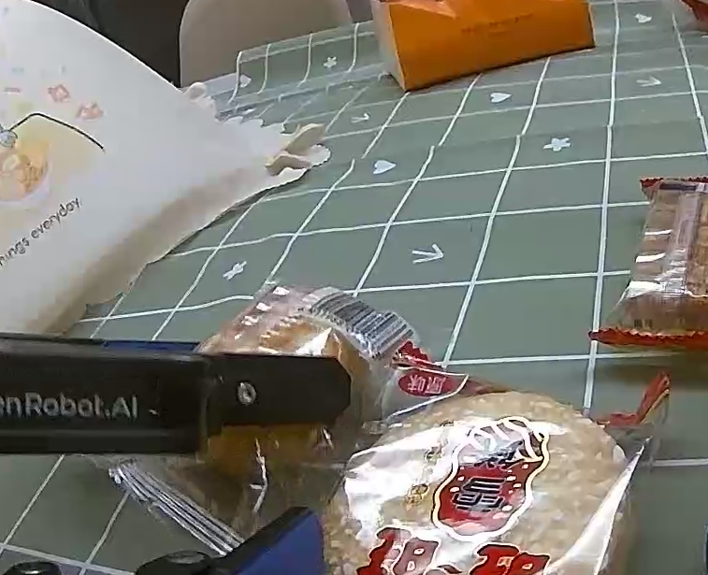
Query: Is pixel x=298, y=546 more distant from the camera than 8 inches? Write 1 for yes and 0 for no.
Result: 0
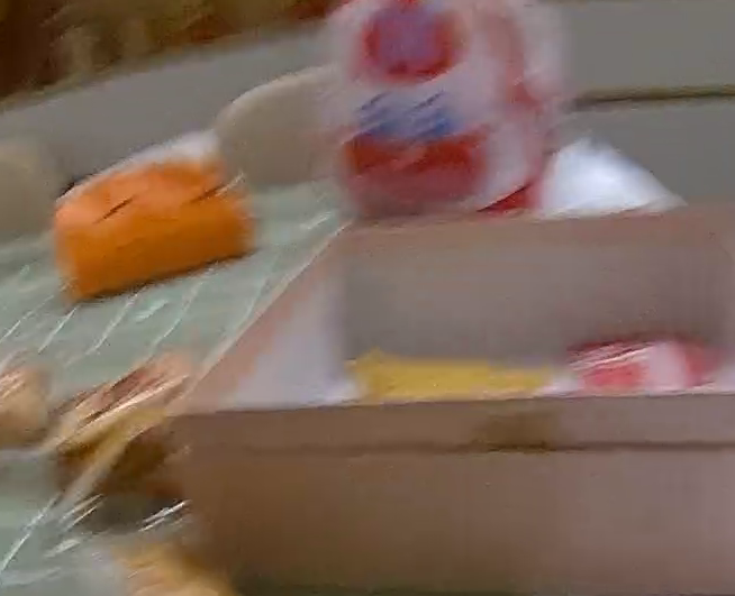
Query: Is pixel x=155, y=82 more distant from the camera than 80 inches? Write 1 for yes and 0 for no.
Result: 0
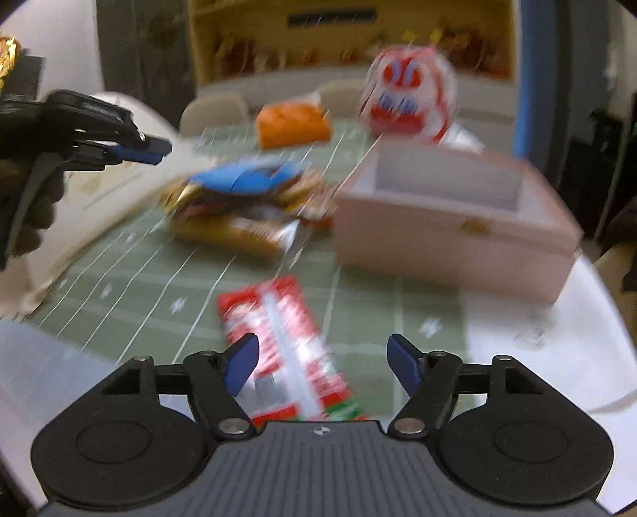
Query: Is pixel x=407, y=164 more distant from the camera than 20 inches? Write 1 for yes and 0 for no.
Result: 0
